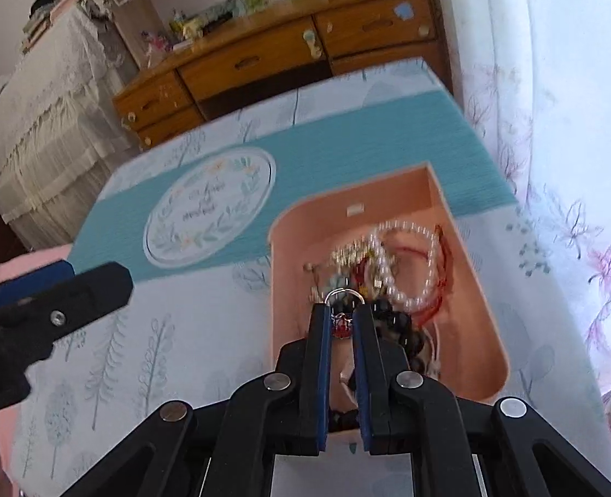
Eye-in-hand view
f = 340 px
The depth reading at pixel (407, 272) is 25.2cm.
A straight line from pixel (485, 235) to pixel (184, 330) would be 28.4cm long.
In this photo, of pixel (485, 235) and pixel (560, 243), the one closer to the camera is pixel (485, 235).
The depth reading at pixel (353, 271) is 24.7cm.
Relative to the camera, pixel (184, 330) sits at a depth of 30.4cm.
